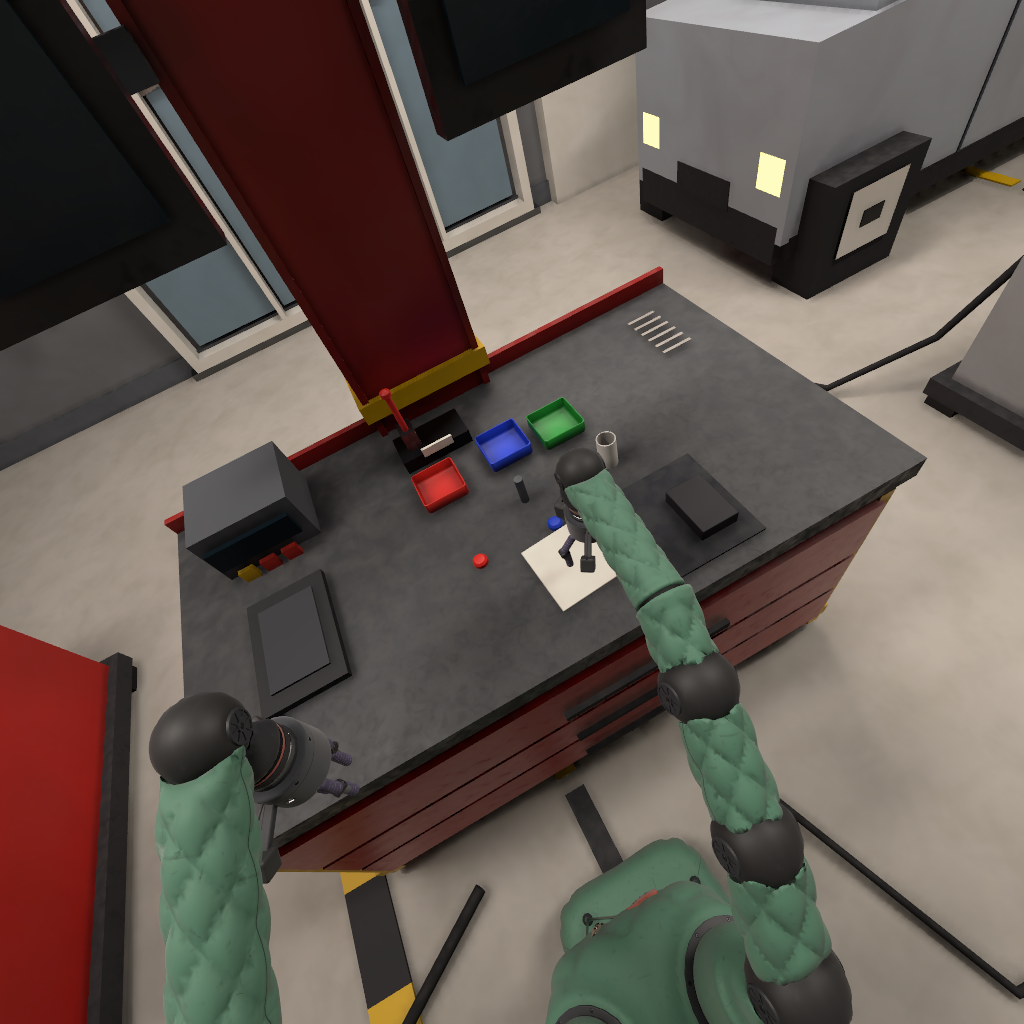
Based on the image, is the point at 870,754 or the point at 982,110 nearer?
the point at 870,754

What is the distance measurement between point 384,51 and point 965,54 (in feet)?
9.531

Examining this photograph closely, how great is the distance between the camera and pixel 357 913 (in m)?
1.595

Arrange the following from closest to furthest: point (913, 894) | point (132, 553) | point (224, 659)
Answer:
point (224, 659) < point (913, 894) < point (132, 553)

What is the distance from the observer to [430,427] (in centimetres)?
143.8

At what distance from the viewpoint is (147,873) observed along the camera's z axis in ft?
5.997

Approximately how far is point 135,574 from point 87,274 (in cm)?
240.4

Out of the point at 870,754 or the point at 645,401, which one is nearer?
the point at 645,401

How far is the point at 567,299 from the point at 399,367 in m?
2.159

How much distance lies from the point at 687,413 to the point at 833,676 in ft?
3.497

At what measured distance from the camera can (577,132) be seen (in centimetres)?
368.4

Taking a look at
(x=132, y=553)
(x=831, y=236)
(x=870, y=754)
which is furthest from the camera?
(x=132, y=553)

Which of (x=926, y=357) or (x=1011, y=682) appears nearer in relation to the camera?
(x=1011, y=682)

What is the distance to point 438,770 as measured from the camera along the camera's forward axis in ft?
3.548

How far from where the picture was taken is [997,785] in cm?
142.7

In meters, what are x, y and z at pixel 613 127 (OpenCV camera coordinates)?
(0.752, -2.849, 3.769)

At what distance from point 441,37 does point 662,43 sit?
2580mm

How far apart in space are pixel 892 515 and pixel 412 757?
1.956 m

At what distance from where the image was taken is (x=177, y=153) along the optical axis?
2863 mm

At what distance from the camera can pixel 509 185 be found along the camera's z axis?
3.808 metres

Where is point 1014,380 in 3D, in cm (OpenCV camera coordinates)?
(184.4, -48.3, 186.6)

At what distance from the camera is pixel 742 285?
9.550 feet

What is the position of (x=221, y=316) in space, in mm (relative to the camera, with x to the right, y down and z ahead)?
(-2042, -1374, 3574)
